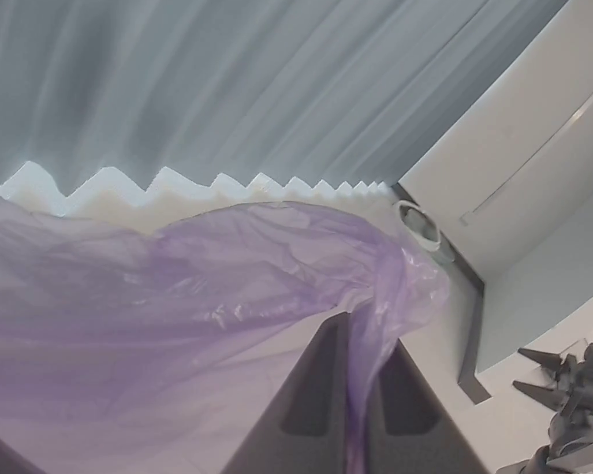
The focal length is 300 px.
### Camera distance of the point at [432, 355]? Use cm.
about 116.1 centimeters

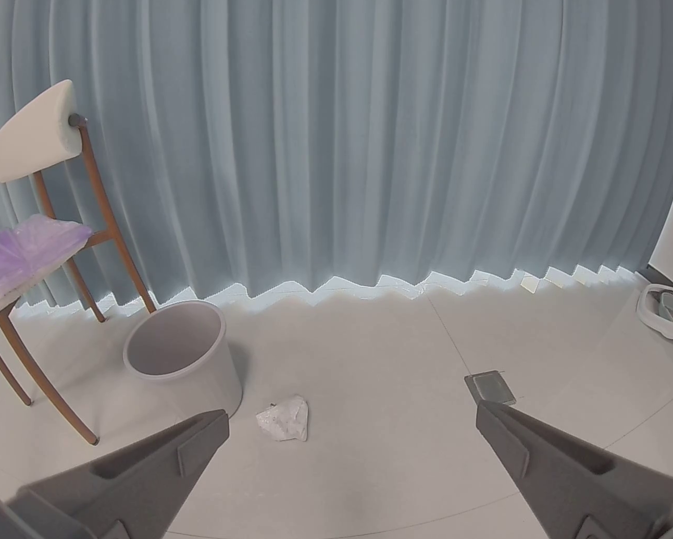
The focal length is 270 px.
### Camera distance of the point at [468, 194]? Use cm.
about 84.3 centimeters

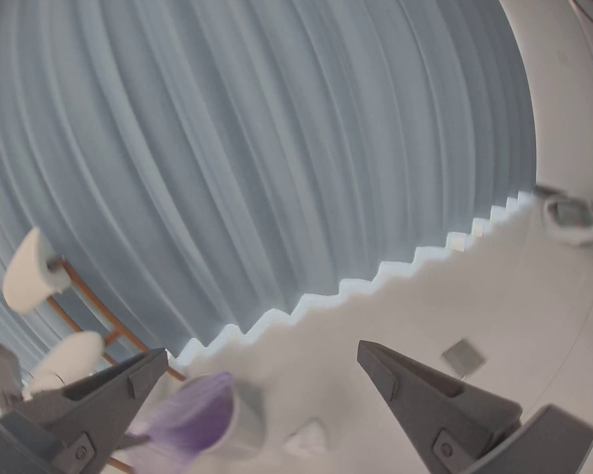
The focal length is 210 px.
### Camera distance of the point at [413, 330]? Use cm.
about 64.6 centimeters

